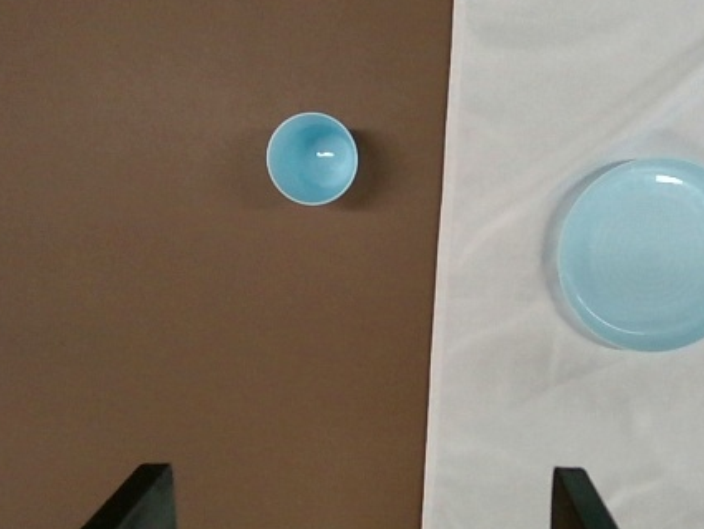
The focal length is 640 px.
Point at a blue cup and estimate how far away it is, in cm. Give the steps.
Position in the image: (312, 161)
Opposite edges: (265, 159), (358, 159)
Size in pixels = 358 - 265 = 93 px
Real size ≈ 8.6 cm
Distance = focal length · real size / size in pixels = 640 · 8.6 / 93 = 59.2 cm
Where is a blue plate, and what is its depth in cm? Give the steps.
Position in the image: (656, 254)
Opposite edges: (650, 160), (650, 350)
Size in pixels = 350 - 160 = 190 px
Real size ≈ 18.3 cm
Distance = focal length · real size / size in pixels = 640 · 18.3 / 190 = 61.6 cm
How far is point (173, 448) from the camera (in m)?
0.66
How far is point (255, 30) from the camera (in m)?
0.60
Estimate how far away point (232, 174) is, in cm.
62.2
